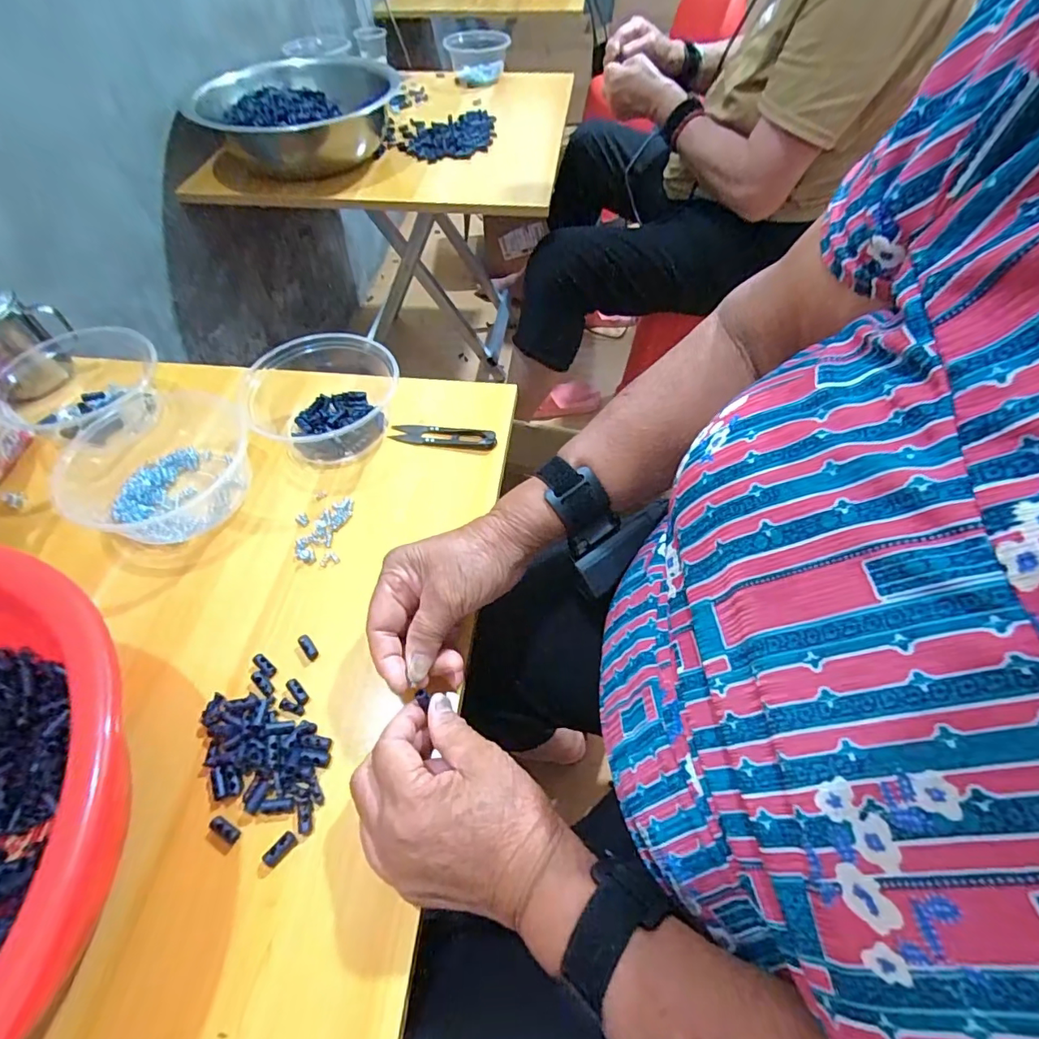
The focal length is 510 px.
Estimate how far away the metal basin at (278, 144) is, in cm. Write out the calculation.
Edges: (181, 108), (394, 97)
Actual size ≈ 33.3 cm
Apparent size = √((394 - 181)² + (108 - 97)²) = 213 px
Distance = focal length × actual size / apparent size = 510 × 33.3 / 213 = 79.7 cm
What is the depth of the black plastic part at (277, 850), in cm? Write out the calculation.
Edges: (295, 834), (264, 865)
Actual size ≈ 2.6 cm
Apparent size = √((295 - 264)² + (865 - 834)²) = 44 px
Distance = focal length × actual size / apparent size = 510 × 2.6 / 44 = 30.1 cm
